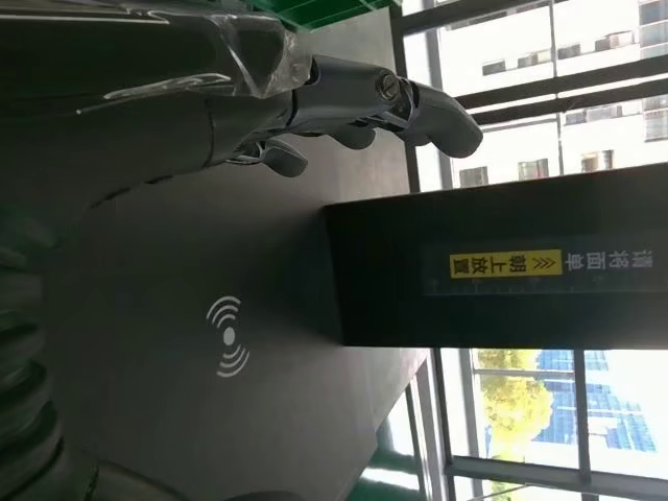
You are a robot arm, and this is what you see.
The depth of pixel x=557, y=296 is 15 in.
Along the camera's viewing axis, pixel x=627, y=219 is 13 in out.
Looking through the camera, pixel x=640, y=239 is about 13 in away.
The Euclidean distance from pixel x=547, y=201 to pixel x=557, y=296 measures 3 in.
